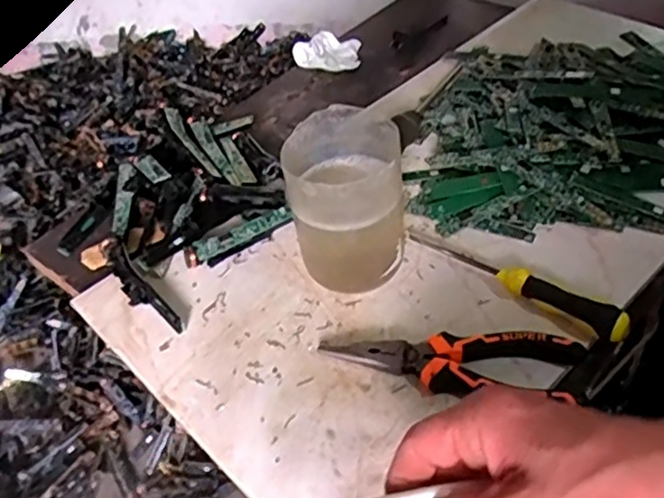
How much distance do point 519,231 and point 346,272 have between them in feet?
0.45

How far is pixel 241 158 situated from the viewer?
1.857 ft

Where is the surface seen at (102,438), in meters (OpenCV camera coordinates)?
(-0.302, 0.249, 0.880)

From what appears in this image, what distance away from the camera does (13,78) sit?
140.5 cm

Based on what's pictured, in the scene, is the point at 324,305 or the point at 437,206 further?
the point at 437,206

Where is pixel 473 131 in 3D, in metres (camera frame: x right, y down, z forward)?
(0.117, -0.098, 0.555)

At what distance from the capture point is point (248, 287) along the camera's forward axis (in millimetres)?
481

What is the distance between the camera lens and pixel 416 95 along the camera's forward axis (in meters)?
0.63

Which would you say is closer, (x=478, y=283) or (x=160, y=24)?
(x=478, y=283)

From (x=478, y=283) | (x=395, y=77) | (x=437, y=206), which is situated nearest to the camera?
(x=478, y=283)

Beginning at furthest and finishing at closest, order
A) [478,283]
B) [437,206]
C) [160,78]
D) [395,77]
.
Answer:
[160,78], [395,77], [437,206], [478,283]

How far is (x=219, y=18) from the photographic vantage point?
1.37 meters

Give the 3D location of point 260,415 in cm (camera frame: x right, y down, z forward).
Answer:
(-4.4, 10.1, 40.5)

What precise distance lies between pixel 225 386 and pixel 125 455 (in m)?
0.50

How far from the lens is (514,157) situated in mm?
509

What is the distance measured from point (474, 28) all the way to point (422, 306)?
39.6 centimetres

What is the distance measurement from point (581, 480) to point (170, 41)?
1307mm

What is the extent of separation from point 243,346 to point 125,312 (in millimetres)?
92

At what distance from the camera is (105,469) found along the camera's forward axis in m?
0.84

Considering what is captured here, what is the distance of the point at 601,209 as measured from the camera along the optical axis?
484 millimetres

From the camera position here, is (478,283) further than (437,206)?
No

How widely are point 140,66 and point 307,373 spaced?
1098mm

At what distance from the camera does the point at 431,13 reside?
731 mm
